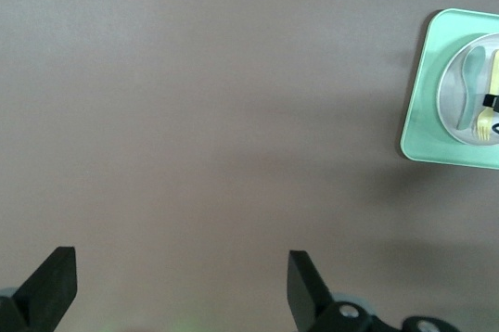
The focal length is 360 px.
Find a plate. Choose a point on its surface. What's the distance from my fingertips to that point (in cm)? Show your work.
Where the fingertips would meet: pixel (182, 270), depth ≈ 16.4 cm
Plate: pixel (453, 84), depth ≈ 61.6 cm
Forward = object depth - fingertip depth = 61.6 - 16.4 = 45.2 cm
Right of the fingertips ≈ 43.9 cm
Down from the fingertips ≈ -14.9 cm
Total distance = √(forward² + right² + down²) = √(45.2² + 43.9² + (-14.9)²) = 64.7 cm
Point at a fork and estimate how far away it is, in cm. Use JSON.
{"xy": [485, 117], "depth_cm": 62.5}
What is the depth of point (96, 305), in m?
0.69
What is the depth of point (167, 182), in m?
0.65
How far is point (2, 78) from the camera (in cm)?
59.6
